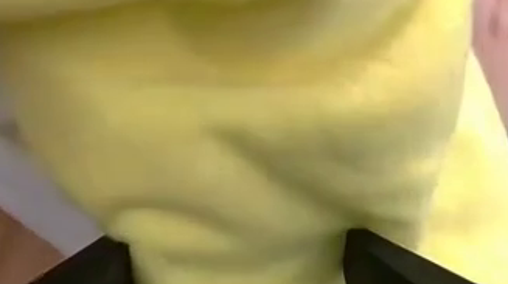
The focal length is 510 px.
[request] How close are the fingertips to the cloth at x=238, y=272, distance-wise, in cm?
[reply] 0.8cm
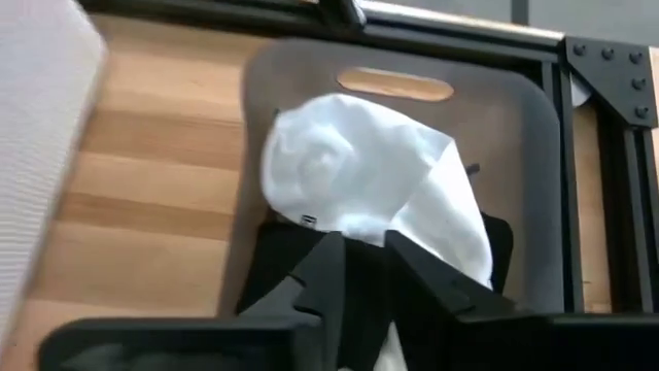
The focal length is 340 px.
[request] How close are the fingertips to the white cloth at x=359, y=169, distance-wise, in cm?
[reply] 7.3cm
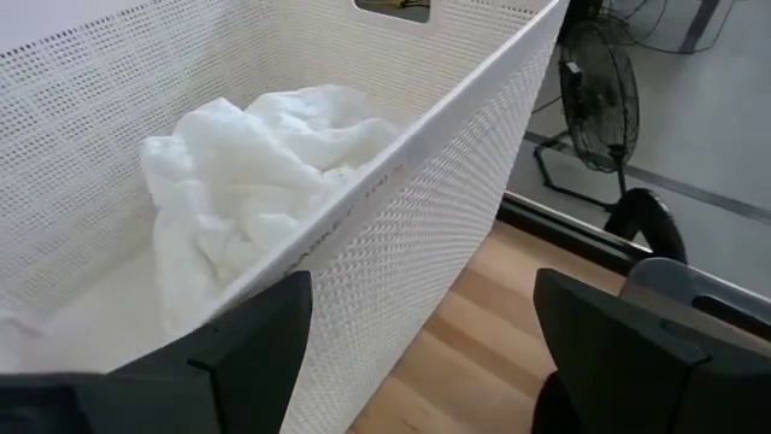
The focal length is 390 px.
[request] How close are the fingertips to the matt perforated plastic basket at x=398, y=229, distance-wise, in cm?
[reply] 5.3cm
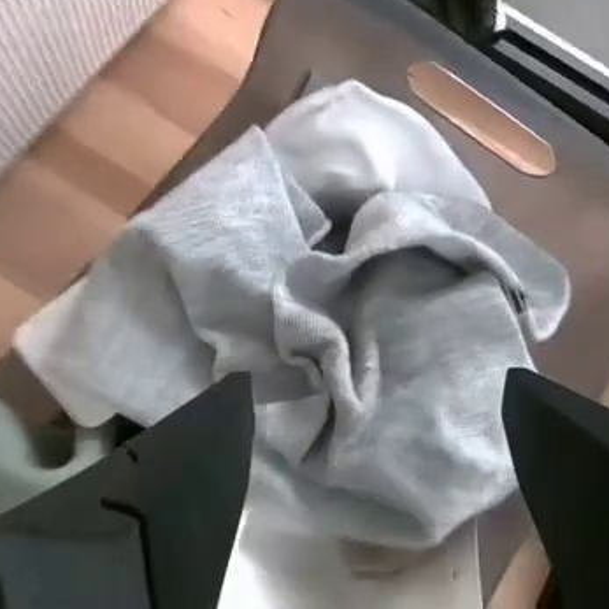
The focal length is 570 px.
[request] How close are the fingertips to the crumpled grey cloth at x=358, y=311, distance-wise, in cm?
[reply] 5.3cm
